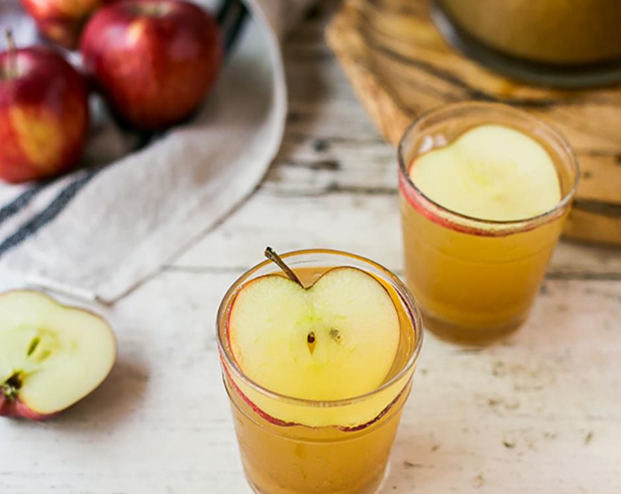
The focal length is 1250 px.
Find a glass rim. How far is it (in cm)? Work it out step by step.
Pixel: (325, 403)
Endpoints: (218, 337), (422, 329)
Apparent span = sqrt((422 - 218)**2 + (337 - 329)**2) = 204 px
Real span ~ 7.7 cm
Depth = focal length * real span / apparent span = 1250 * 7.7 / 204 = 47.2 cm
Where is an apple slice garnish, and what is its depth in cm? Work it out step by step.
Pixel: (316, 344)
Endpoints: (228, 323), (392, 362)
Apparent span = sqrt((392 - 228)**2 + (362 - 323)**2) = 169 px
Real span ~ 6.3 cm
Depth = focal length * real span / apparent span = 1250 * 6.3 / 169 = 46.6 cm
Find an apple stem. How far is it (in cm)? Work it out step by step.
Pixel: (11, 53)
Endpoints: (9, 29), (14, 76)
Apparent span = sqrt((14 - 9)**2 + (76 - 29)**2) = 47 px
Real span ~ 2.4 cm
Depth = focal length * real span / apparent span = 1250 * 2.4 / 47 = 63.8 cm
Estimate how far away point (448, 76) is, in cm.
70.0
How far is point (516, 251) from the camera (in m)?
0.537
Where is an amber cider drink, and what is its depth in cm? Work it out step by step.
Pixel: (472, 247)
Endpoints: (470, 342), (485, 104)
Apparent span = sqrt((485 - 470)**2 + (342 - 104)**2) = 238 px
Real span ~ 10.6 cm
Depth = focal length * real span / apparent span = 1250 * 10.6 / 238 = 55.7 cm
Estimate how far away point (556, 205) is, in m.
0.530
